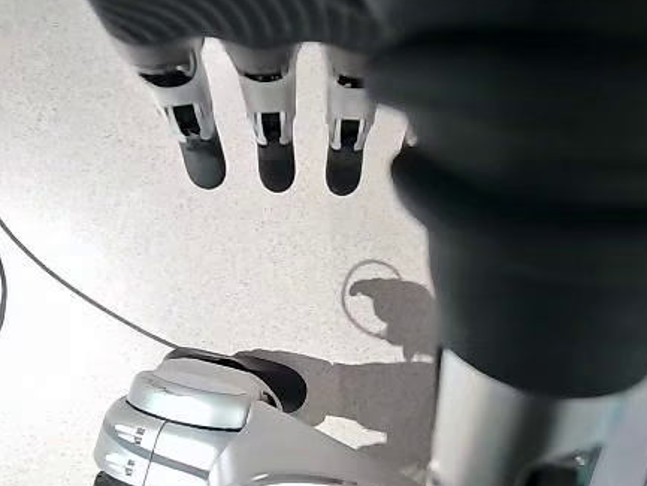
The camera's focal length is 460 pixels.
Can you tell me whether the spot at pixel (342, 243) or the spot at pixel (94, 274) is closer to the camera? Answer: spot at pixel (94, 274)
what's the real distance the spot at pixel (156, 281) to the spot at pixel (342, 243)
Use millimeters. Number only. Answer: 284
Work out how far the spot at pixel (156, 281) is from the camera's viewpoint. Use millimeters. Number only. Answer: 621
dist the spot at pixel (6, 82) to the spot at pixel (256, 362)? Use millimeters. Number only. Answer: 499
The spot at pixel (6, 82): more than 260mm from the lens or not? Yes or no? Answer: yes
